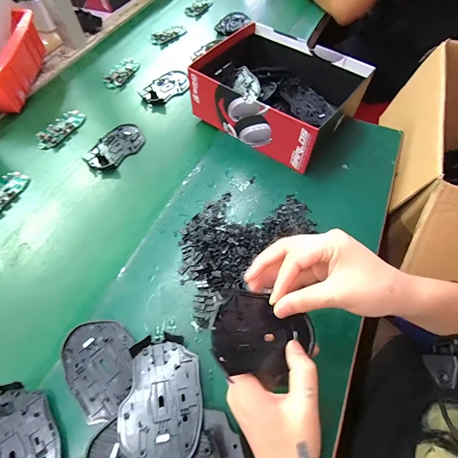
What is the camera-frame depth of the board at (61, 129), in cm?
51.8
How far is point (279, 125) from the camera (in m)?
0.453
